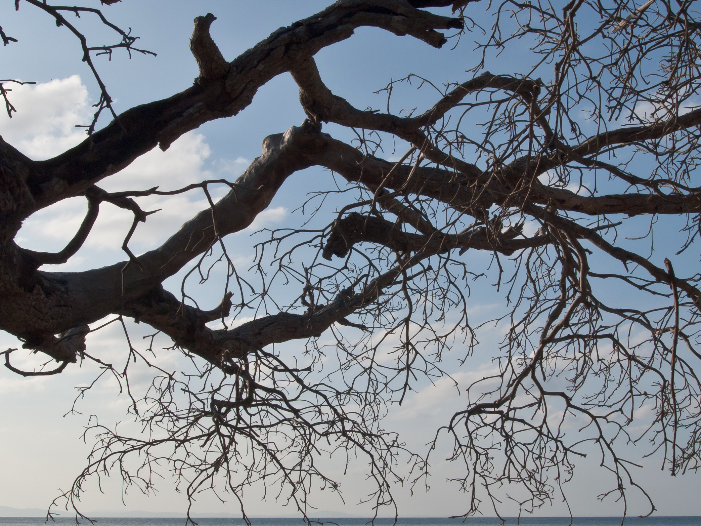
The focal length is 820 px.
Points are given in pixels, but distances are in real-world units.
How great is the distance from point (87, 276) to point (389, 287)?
1.84 metres

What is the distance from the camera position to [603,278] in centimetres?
476

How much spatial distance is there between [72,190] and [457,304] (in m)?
2.26

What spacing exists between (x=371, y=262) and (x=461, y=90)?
1.03 metres

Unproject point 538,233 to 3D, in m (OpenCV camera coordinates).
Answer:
(1.19, -0.19, 5.07)

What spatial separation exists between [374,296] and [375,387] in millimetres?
569

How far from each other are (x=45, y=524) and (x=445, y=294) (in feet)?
200

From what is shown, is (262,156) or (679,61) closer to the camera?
(679,61)

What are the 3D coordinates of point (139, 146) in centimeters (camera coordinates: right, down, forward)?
(-116, -65, 459)

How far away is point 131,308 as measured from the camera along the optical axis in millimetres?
5368

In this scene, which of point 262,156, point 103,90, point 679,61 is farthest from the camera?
point 262,156

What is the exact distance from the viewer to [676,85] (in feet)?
11.4

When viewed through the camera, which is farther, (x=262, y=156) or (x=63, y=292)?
(x=262, y=156)

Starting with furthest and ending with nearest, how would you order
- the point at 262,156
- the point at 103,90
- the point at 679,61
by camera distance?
the point at 262,156, the point at 103,90, the point at 679,61

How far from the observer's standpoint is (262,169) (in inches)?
217

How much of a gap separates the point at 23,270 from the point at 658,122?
3.27 m

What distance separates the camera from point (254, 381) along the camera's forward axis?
5.66 meters

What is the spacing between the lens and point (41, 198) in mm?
4369

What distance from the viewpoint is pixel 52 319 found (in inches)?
184

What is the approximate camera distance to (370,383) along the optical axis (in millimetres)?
4927

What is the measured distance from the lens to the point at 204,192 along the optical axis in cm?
434

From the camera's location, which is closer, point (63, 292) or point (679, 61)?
point (679, 61)

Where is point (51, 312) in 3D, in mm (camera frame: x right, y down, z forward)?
(-1648, 272, 4634)
